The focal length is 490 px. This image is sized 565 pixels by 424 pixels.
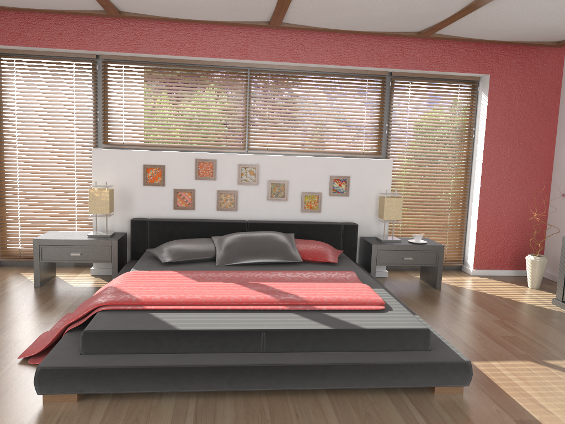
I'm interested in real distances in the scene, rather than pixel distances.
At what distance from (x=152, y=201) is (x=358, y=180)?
6.63 feet

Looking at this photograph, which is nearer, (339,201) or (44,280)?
(44,280)

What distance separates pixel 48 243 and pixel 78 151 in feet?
3.51

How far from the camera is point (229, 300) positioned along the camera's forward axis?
2.91 m

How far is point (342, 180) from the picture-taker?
15.9ft

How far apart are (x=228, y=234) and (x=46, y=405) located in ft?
6.91

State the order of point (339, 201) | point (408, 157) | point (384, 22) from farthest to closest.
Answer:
point (408, 157)
point (339, 201)
point (384, 22)

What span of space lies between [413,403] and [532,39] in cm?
367

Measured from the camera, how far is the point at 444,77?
511cm

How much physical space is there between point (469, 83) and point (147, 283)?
3.93 meters

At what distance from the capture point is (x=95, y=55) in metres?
4.69

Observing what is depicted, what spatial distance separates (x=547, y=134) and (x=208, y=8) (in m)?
3.71

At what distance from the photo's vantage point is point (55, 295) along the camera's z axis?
4.03 meters

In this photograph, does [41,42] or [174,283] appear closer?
[174,283]

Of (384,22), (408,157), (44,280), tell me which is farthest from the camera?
(408,157)

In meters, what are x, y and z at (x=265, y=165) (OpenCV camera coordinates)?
(-0.17, -0.45, 4.76)

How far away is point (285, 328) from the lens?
2608 mm

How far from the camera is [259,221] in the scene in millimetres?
4662

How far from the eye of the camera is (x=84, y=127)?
4782mm

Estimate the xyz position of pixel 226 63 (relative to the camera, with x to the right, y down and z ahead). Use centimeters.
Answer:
(-55, -147, 484)

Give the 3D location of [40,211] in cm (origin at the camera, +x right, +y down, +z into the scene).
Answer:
(-239, 0, 484)

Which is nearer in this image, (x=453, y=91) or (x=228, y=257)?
(x=228, y=257)

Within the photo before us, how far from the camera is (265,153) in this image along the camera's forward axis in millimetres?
5000
